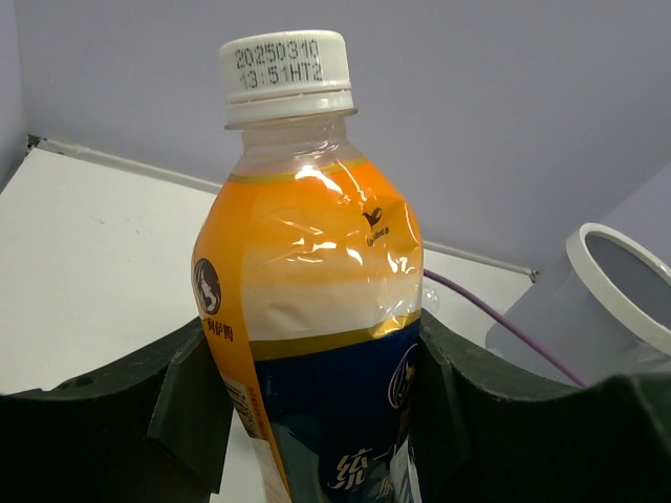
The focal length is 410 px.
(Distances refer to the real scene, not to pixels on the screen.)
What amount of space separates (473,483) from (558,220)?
1.047 meters

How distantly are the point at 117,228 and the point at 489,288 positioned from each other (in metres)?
0.760

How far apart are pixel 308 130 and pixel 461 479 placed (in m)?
0.076

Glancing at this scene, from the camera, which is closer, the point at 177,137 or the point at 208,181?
the point at 177,137

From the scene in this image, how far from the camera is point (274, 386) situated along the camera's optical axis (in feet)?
0.294

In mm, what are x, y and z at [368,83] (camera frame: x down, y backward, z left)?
(-289, -678, -50)

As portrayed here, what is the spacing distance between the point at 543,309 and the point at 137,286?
0.631 m

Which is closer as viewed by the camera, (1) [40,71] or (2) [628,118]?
(1) [40,71]

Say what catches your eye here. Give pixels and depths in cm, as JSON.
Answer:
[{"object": "orange-filled bottle", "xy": [305, 274], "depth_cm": 8.2}, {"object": "bin", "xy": [544, 321], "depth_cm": 67.8}]

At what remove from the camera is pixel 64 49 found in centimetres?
58.8

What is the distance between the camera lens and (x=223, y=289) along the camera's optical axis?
0.283ft

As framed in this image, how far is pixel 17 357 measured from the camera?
17.29 inches

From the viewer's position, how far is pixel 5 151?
0.610 m

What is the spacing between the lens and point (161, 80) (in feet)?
2.088

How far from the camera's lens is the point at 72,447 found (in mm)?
55

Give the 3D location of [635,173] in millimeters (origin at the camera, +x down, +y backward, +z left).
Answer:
(-185, -893, -655)

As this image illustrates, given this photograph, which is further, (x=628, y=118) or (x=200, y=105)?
(x=628, y=118)

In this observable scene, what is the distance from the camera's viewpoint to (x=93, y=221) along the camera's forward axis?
596 millimetres
